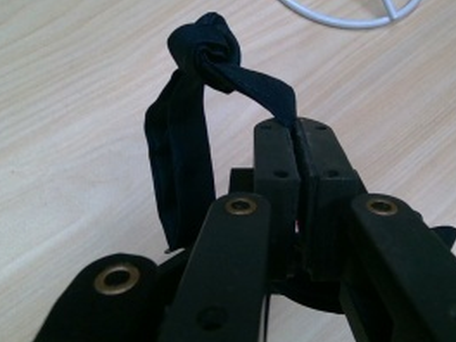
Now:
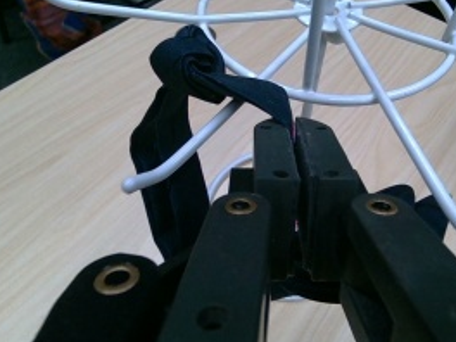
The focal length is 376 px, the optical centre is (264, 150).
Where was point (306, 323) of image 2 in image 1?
[341, 48]
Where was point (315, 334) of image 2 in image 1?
[347, 58]
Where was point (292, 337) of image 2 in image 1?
[324, 54]
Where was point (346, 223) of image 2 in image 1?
on the gripper
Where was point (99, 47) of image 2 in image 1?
out of view
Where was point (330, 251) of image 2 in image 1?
on the gripper
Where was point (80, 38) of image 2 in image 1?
out of view
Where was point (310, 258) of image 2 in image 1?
on the gripper
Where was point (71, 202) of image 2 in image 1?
out of view
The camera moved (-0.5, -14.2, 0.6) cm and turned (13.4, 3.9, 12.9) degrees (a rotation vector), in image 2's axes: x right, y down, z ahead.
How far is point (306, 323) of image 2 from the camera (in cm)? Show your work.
Match in image 1: (341, 48)
Lens distortion: small
Without the rotation = (341, 48) rotated by (-13.4, -3.9, -12.9) degrees = (299, 127)
Disparity in y = 127 - 323 = -196 px
Pixels from centre = 127 - 150 = -23 px
Depth = (focal length * move down - pixels from centre * move ahead) / disparity = (376 * (-14.2) - (-23) * 0.6) / (-196) = (-5339.2 - (-13.8)) / (-196) = -5325.4 / (-196) = 27.2 cm
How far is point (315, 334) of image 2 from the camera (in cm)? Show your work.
Match in image 1: (347, 58)
Lens distortion: small
Without the rotation = (347, 58) rotated by (-13.4, -3.9, -12.9) degrees = (306, 135)
Disparity in y = 135 - 334 = -199 px
Pixels from centre = 135 - 150 = -15 px
Depth = (focal length * move down - pixels from centre * move ahead) / disparity = (376 * (-14.2) - (-15) * 0.6) / (-199) = (-5339.2 - (-9)) / (-199) = -5330.2 / (-199) = 26.8 cm
